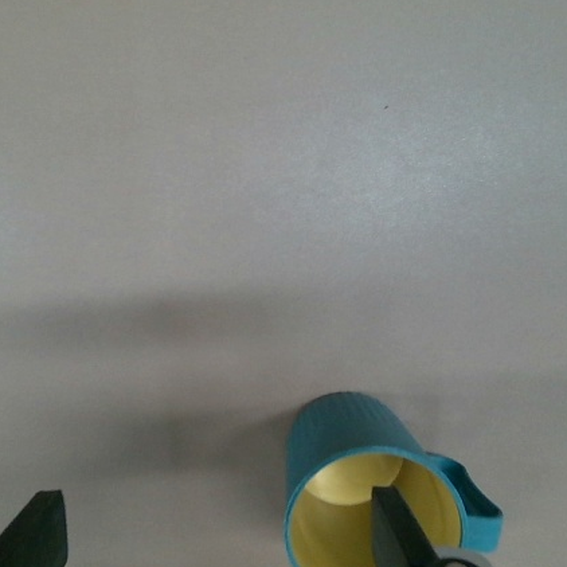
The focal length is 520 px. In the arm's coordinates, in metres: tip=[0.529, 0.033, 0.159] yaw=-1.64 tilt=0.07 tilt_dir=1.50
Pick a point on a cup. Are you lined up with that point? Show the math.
Cup: at (351, 434)
Going straight down, the gripper lands at: (251, 376)
Offset right in the image: about 0.052 m
Offset up in the image: about -0.010 m
Image right, in the arm's axes = (cos(yaw), sin(yaw)) = (cos(-1.64), sin(-1.64)) = (-0.069, -0.998)
Image up, in the arm's axes = (-sin(yaw), cos(yaw)) = (0.998, -0.069)
Move = offset right * image right + offset up * image up = 0.052 * (-0.069, -0.998) + (-0.010) * (0.998, -0.069) = (-0.014, -0.051) m
New position = tip + move = (0.529, 0.033) + (-0.014, -0.051) = (0.515, -0.018) m
Distance to move = sqrt((-0.014)^2 + (-0.051)^2) = 0.053 m
Lined up (within 0.02 m)? 0.053 >= 0.02, so no
